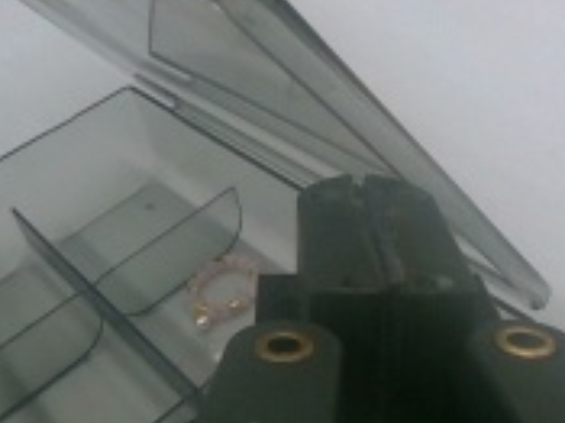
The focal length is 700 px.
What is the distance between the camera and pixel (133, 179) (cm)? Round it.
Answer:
29 cm or so.
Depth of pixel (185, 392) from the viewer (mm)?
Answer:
199 mm from the camera.
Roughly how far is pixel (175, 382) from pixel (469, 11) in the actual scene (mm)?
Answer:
About 249 mm apart.
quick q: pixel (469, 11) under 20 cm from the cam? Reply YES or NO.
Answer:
NO
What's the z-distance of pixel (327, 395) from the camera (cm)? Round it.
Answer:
Roughly 6 cm.
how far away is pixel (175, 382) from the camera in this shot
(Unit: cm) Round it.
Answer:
Its depth is about 20 cm.
